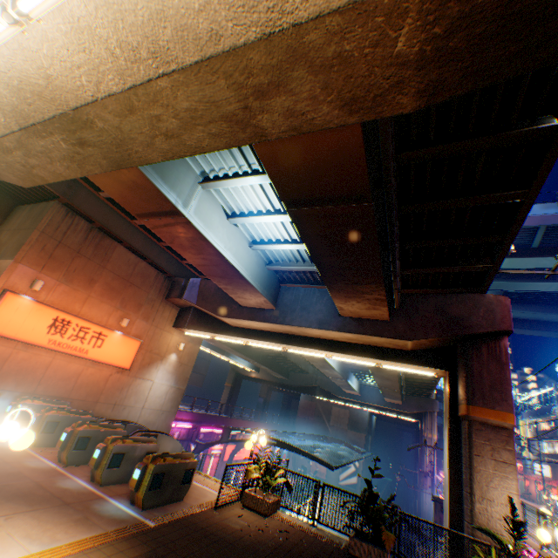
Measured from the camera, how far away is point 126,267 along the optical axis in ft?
49.4

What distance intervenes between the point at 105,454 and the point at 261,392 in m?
55.4

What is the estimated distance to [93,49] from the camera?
3062 millimetres

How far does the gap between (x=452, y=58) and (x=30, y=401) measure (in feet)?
51.8

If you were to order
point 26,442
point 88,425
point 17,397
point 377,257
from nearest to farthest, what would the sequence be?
point 26,442
point 377,257
point 88,425
point 17,397

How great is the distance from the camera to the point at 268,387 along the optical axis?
60750 millimetres

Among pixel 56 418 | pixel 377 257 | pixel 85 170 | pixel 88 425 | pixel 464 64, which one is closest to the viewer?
pixel 464 64

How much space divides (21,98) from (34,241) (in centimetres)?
981

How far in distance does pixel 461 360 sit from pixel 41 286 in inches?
667

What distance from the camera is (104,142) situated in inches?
206

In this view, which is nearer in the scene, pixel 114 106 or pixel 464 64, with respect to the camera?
pixel 464 64

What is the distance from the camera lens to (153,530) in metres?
6.46

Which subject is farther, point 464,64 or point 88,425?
point 88,425

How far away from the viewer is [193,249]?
10430mm

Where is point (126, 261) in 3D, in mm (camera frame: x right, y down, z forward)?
(-8210, -917, 15055)

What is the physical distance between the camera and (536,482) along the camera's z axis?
39.9 m

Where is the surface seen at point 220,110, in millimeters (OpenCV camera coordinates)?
(-854, -2449, 4051)

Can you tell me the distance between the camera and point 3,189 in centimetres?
1309

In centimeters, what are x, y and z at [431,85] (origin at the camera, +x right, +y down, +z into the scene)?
(173, -221, 318)

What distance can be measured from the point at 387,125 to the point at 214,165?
518cm

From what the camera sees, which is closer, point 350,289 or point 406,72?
point 406,72

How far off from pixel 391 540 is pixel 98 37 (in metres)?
11.7

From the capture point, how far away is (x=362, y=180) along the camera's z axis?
18.5 feet
